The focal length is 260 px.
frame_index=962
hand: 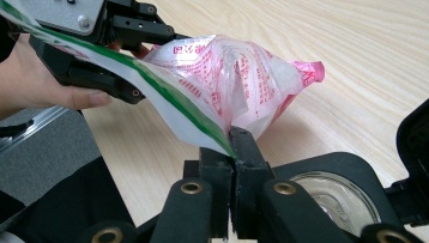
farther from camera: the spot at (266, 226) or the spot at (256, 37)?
The spot at (256, 37).
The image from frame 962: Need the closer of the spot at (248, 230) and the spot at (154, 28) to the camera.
The spot at (248, 230).
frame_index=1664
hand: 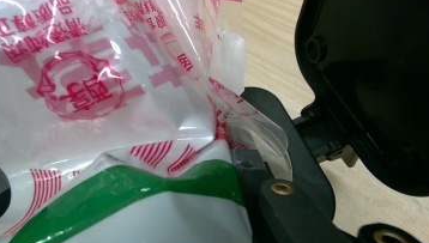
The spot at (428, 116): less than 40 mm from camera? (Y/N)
N.
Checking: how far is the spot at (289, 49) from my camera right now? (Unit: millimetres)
About 234 mm.
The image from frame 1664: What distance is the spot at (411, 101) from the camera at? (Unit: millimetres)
About 74 mm.
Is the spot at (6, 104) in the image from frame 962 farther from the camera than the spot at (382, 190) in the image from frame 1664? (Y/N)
Y.
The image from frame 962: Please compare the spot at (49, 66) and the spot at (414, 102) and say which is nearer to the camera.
The spot at (49, 66).
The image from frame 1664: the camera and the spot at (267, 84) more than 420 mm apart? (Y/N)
N.
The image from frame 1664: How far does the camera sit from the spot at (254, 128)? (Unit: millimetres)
About 94 mm.
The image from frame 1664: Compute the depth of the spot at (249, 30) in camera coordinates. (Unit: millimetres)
About 255 mm.
